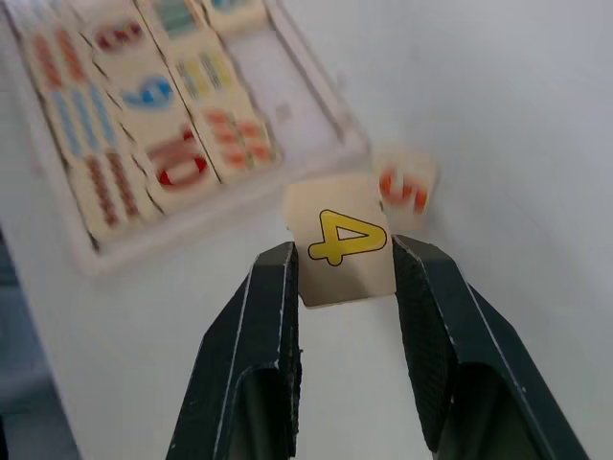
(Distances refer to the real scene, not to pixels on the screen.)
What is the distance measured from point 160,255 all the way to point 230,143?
2.18 inches

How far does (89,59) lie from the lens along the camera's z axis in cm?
17.3

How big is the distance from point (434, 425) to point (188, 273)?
0.354ft

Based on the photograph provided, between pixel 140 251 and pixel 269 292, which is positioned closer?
pixel 269 292

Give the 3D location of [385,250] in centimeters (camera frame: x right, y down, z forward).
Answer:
(2.1, 0.5, 9.8)

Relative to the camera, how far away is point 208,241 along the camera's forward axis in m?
0.152

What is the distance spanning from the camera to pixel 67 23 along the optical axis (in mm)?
179

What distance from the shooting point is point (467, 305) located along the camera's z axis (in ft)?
0.221

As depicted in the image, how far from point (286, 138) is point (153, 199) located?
2.45 inches

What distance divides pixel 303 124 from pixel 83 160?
0.096 meters

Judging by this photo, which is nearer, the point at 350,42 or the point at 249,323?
the point at 249,323

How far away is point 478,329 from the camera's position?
6.4 cm

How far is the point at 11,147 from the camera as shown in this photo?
0.536 ft

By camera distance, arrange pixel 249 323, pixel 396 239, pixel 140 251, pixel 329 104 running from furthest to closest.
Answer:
pixel 329 104 > pixel 140 251 > pixel 396 239 > pixel 249 323

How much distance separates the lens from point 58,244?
15.0 centimetres

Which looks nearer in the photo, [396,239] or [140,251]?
[396,239]

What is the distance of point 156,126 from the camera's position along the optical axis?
0.163 metres

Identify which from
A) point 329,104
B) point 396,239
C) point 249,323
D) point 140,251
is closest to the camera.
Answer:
point 249,323

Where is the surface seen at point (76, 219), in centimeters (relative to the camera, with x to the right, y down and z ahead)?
(-9.4, -0.5, 15.2)

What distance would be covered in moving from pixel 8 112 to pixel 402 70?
18.5 centimetres

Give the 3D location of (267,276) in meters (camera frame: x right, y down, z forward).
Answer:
(-0.008, 0.010, 0.079)

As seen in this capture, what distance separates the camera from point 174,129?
0.534 ft

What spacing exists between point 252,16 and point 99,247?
0.433ft
